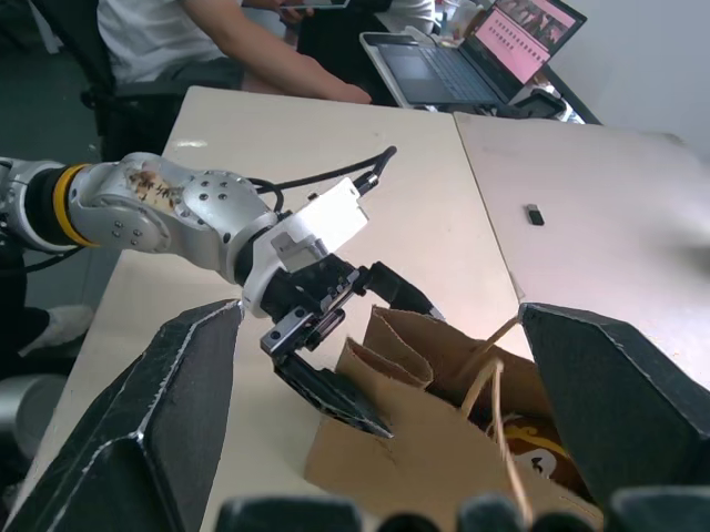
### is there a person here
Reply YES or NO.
YES

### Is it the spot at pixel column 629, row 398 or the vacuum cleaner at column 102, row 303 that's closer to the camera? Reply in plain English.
I don't see any vacuum cleaner in this image.

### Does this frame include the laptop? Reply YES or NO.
YES

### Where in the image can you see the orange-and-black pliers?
I'd need a view that shows the orange-and-black pliers, and this one doesn't.

